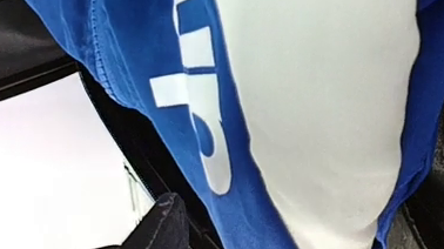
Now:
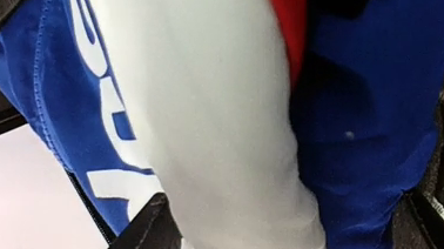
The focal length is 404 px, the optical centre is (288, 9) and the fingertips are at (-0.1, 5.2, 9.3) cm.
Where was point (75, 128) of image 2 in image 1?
[141, 31]
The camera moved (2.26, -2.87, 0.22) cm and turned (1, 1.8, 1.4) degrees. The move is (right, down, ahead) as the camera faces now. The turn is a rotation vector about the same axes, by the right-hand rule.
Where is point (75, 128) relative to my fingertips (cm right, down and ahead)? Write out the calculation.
Same point in image 1: (141, 31)
Lens distortion: too large to triangulate
Estimated depth ≈ 12.4 cm
Right of the camera ≈ -7.5 cm
Down from the camera ≈ 4.2 cm
Offset = (right, down, depth) − fingertips = (-7.5, 4.2, 12.4) − (-0.1, 5.2, 9.3) = (-7.4, -1.0, 3.1) cm
Between the fingers? no
